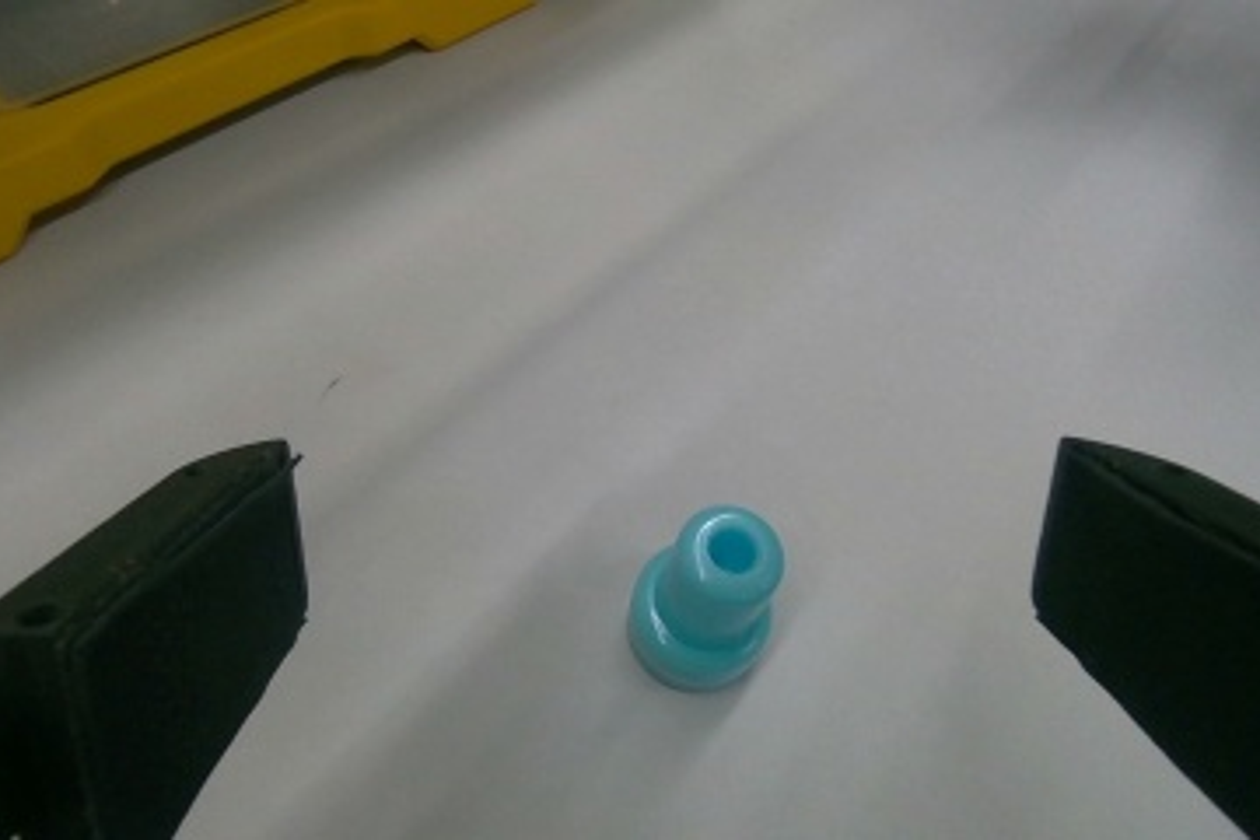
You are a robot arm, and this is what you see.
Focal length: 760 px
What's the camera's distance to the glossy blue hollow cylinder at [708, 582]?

0.119 meters.

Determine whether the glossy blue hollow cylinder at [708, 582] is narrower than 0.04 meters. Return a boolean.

True

